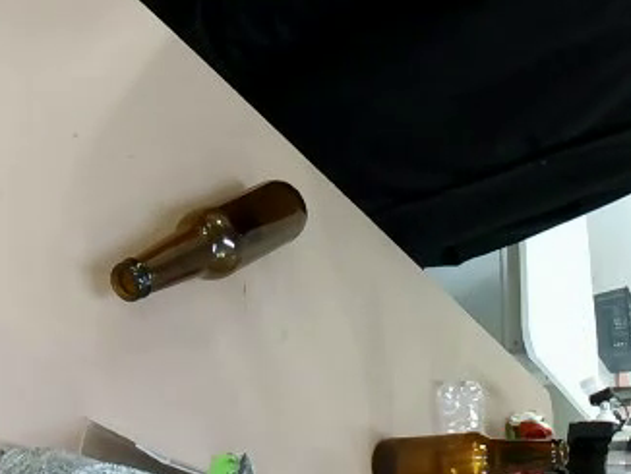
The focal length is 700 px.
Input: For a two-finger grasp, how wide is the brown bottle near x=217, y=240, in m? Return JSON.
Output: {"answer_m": 0.051}
